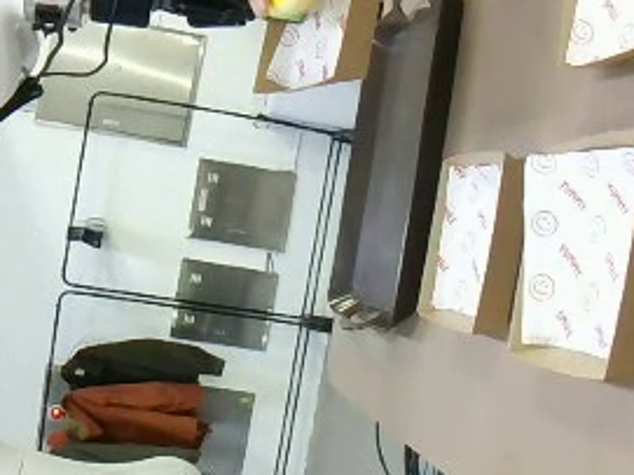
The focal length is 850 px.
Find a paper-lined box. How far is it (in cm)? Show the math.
Position in the image: (471, 267)
Edge pixels: (461, 332), (490, 156)
Span in pixels = √((490 - 461)² + (332 - 156)²) = 178 px
Physical span ≈ 14.7 cm
Depth = focal length × physical span / span in pixels = 850 × 14.7 / 178 = 70.2 cm
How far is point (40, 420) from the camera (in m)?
4.233
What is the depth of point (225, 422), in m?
4.387
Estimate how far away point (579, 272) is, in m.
0.534
